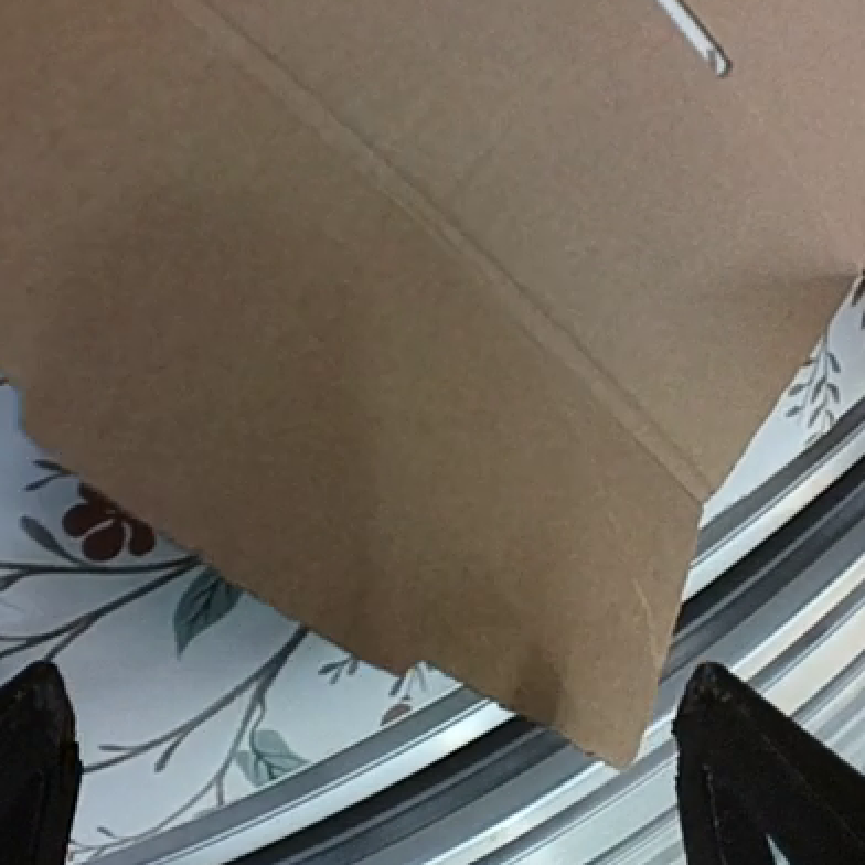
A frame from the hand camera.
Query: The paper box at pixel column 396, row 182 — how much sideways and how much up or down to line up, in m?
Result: right 0.003; up 0.059
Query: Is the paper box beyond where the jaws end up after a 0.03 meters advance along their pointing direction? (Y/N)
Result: Y.
